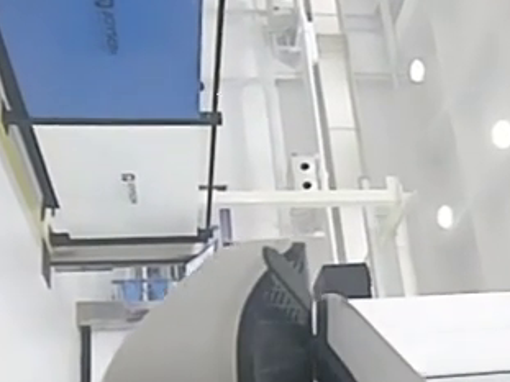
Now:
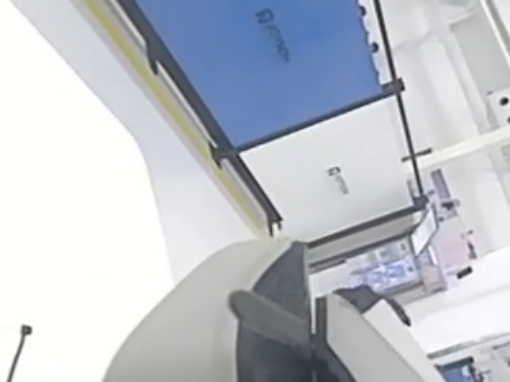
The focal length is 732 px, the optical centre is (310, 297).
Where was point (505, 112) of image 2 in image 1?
[303, 177]
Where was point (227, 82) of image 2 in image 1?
[40, 48]
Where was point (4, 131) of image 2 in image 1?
out of view
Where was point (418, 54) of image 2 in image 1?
[240, 95]
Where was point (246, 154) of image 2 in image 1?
[41, 129]
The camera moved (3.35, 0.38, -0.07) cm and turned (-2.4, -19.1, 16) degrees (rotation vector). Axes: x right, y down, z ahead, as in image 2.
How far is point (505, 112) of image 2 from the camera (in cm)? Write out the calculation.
Same point in image 1: (303, 177)
Lens distortion: small
Without the rotation = (303, 177) rotated by (2.4, 19.1, -16) degrees = (513, 111)
Parallax in x = 513 - 505 = 8 px, too small to triangulate
Depth ≈ 503.2 cm
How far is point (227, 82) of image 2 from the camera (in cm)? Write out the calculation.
Same point in image 1: (40, 48)
Lens distortion: small
Without the rotation = (40, 48) rotated by (2.4, 19.1, -16) degrees = (233, 80)
Parallax in x = 233 - 227 = 6 px, too small to triangulate
Depth ≈ 331.0 cm
